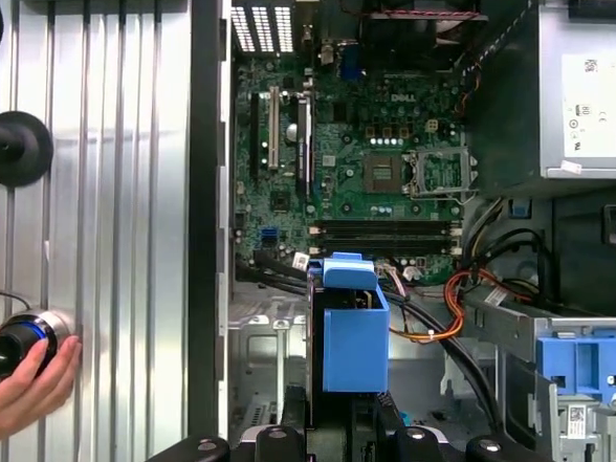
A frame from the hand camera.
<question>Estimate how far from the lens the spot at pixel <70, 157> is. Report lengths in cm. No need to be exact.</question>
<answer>47 cm</answer>
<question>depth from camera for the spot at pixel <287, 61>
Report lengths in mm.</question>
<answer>451 mm</answer>
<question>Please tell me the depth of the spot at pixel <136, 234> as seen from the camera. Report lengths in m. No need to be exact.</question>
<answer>0.46 m</answer>
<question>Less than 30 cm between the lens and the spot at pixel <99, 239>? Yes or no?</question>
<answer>No</answer>
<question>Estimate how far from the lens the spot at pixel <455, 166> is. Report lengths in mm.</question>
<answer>447 mm</answer>
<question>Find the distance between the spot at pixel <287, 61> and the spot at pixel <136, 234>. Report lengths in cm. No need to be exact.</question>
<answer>25 cm</answer>
